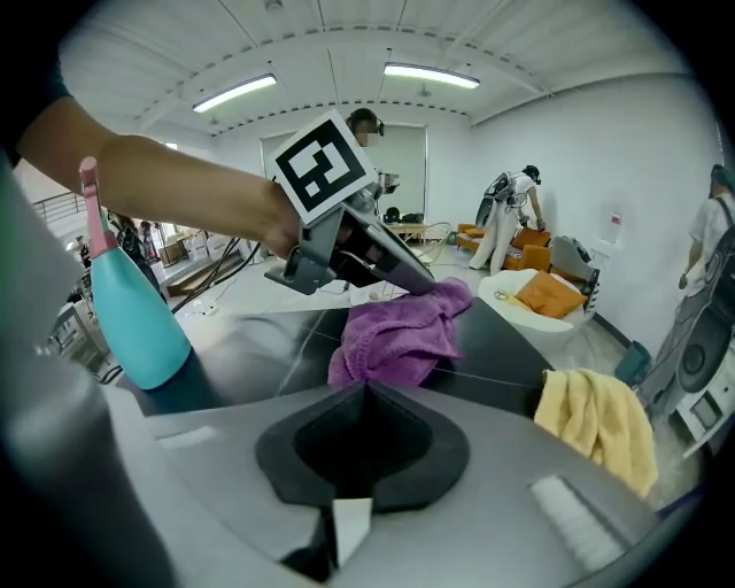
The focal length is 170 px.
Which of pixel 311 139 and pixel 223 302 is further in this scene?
pixel 223 302

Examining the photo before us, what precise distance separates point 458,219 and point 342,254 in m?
4.63

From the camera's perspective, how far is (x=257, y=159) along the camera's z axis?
2.88 meters

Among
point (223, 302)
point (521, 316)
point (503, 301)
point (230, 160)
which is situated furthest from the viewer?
point (230, 160)

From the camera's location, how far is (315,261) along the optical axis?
0.498 feet

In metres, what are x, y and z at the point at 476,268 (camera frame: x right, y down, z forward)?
(1.701, -0.391, 2.425)

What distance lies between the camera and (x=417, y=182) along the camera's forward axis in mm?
3454

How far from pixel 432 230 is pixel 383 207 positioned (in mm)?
1316

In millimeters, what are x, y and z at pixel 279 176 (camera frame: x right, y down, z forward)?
(-65, -89, 109)

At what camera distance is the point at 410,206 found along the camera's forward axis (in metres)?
3.75

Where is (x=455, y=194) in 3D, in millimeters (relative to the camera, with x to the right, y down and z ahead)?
(2084, -2311, 3494)

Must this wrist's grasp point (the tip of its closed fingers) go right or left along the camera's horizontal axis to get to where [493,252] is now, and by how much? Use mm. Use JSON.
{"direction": "right", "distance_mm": 1900}

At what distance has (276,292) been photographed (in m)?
1.99

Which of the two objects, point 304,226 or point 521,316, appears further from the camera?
point 521,316

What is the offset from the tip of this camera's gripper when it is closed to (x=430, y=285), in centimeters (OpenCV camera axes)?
(7.7, -6.2, 7.9)

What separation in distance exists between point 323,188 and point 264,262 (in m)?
3.60

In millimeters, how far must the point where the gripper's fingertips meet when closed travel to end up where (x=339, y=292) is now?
1837

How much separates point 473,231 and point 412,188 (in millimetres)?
1653

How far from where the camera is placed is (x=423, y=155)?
3.14 meters

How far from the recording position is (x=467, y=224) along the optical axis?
3.23m

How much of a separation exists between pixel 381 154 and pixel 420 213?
62.73 inches

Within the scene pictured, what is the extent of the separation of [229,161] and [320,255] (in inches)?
197.83

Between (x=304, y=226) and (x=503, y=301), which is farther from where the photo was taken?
(x=503, y=301)

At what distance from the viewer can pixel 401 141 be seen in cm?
299.7

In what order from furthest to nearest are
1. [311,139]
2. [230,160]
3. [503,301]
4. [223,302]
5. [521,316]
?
[230,160] > [223,302] > [503,301] > [521,316] > [311,139]

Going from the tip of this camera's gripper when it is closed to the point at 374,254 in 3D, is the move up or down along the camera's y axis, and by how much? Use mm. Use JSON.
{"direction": "up", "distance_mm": 89}

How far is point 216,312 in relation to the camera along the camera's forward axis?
1.63m
